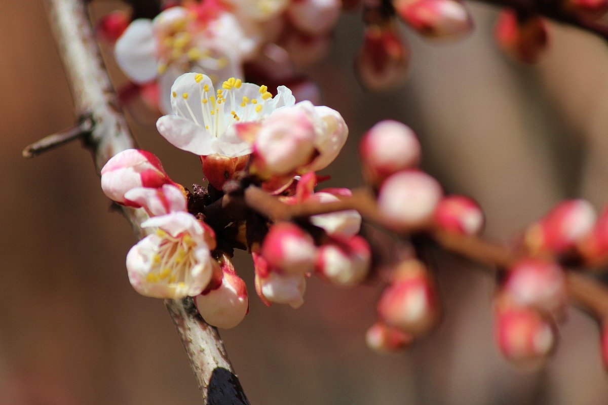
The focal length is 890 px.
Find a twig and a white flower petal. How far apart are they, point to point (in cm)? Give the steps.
Twig: at (60, 137), depth ≈ 12.5 cm
White flower petal: at (137, 51), depth ≈ 13.4 cm
Offset in the image plane ≈ 1.7 cm
Depth offset = 13.4 − 12.5 = 0.9 cm
Total distance = √(offset in the image plane² + depth offset²) = √(1.7² + 0.9²) = 1.9 cm
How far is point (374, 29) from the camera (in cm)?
13.3
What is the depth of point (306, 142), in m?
0.09
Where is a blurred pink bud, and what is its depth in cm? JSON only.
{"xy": [131, 174], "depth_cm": 10.0}
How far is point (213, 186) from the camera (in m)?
0.10
